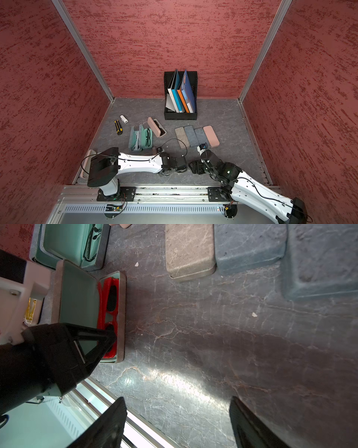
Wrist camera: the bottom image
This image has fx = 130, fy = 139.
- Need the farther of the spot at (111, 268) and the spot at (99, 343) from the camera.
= spot at (111, 268)
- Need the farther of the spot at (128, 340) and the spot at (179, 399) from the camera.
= spot at (128, 340)
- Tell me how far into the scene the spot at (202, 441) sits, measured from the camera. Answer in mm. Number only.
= 161
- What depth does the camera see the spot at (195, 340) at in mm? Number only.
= 178
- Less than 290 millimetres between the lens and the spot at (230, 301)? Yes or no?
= Yes.
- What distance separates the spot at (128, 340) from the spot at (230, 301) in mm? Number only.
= 181
